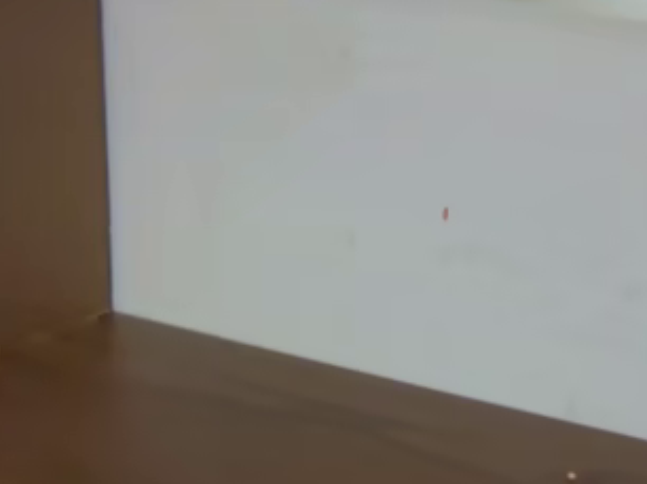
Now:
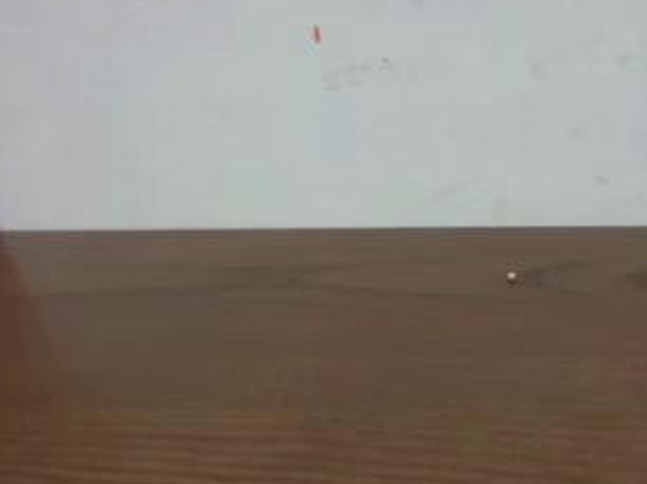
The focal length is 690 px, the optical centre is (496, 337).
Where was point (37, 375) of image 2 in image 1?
[117, 465]
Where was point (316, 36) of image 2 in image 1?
[444, 216]
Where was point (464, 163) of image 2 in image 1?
[546, 355]
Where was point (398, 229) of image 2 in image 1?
[470, 398]
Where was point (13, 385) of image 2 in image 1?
[95, 470]
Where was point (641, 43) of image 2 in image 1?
out of view
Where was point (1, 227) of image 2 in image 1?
[117, 308]
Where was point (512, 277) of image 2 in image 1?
[572, 478]
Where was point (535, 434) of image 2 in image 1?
out of view
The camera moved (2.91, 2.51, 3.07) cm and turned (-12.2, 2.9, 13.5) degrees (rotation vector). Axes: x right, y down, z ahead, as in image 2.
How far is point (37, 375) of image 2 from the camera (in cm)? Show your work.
Match in image 1: (117, 465)
Lens distortion: too large to triangulate
Depth by eye ≈ 43.8 cm
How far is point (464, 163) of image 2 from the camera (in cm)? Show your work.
Match in image 1: (546, 355)
Lens distortion: small
With the camera's turn undone = (546, 355) rotated by (12.2, -2.9, -13.5) degrees = (497, 200)
Parallax in y = 200 − 163 = 37 px
Pixels from centre = 200 − 337 = -137 px
Depth = (focal length × move down − pixels from centre × move ahead) ÷ parallax = (690 × 2.51 − (-137) × 3.07) ÷ 37 = (1731.9 − (-420.59)) ÷ 37 = 2152.49 ÷ 37 = 58.2 cm
